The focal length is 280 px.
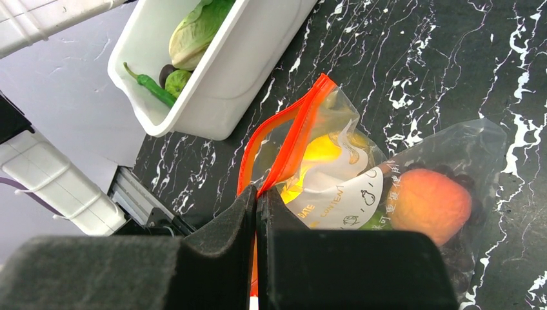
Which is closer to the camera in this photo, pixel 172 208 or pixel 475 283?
pixel 475 283

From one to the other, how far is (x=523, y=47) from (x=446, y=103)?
0.291 ft

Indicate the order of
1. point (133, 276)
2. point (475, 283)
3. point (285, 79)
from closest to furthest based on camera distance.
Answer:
1. point (133, 276)
2. point (475, 283)
3. point (285, 79)

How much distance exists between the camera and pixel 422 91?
345 mm

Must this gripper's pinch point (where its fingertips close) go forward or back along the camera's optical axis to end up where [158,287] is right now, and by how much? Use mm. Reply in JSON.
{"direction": "back", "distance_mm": 115}

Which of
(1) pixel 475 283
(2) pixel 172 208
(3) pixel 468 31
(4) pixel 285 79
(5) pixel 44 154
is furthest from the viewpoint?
(2) pixel 172 208

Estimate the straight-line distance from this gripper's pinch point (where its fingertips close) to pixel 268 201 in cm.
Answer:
3.2

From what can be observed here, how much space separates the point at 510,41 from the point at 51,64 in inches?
30.36

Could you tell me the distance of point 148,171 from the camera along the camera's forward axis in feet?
2.204

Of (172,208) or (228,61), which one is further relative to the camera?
(172,208)

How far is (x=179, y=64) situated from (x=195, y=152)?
0.582 feet

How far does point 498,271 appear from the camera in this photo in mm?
268

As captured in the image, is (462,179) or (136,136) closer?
(462,179)

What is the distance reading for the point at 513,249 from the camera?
0.870 ft

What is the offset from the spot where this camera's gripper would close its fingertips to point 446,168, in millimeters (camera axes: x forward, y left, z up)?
(161, -202, 5)

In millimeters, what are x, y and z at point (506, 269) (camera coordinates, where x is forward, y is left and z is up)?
(265, -222, -107)

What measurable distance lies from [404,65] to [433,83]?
46 millimetres

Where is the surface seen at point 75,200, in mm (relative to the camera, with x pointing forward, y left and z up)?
(395, 283, -61)

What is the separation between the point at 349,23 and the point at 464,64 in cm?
17.8

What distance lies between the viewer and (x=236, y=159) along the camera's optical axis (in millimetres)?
507

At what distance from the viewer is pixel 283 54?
19.53 inches

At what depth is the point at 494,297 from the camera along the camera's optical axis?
265 mm

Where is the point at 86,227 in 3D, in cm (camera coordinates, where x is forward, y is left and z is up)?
(41.7, 28.2, -10.5)

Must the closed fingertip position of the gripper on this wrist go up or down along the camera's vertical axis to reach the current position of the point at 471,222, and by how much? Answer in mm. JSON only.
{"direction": "down", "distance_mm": 50}

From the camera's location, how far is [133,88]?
52.1 cm

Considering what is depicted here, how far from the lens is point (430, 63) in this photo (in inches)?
13.63

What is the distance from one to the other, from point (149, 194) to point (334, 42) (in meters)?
0.513
